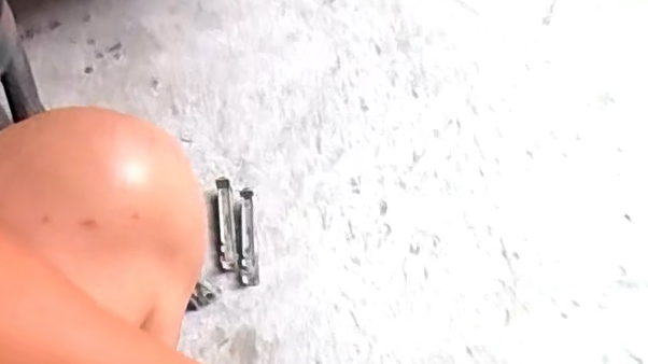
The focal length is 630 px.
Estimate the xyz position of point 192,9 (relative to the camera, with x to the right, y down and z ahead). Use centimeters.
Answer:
(-25.5, -33.4, 122.5)

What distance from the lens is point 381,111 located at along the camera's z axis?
1.050 m

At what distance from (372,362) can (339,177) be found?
0.978ft

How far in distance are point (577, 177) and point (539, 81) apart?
20.4 centimetres

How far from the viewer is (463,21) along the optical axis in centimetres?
124.3

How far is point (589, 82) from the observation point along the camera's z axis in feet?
3.694

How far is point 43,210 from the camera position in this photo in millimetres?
345

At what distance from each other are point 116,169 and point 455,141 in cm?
74.1

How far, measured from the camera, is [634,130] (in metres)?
1.063

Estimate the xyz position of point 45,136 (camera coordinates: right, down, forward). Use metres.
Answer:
(-0.161, -0.027, 0.368)

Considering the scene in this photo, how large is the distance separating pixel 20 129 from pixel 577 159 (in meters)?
0.894

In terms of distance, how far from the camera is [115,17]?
1217mm

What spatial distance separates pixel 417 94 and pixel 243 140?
311 millimetres

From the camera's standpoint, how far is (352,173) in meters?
0.973

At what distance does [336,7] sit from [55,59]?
51.2cm

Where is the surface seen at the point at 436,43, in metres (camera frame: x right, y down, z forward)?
(0.208, -0.256, 1.173)

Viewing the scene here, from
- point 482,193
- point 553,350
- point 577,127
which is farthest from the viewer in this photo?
point 577,127

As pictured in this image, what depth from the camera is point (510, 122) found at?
3.392 feet

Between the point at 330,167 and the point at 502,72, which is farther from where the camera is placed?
the point at 502,72

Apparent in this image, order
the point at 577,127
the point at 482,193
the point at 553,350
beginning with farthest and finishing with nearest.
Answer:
the point at 577,127 > the point at 482,193 > the point at 553,350

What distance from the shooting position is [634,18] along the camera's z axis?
1246 mm

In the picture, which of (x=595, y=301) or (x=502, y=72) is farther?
(x=502, y=72)
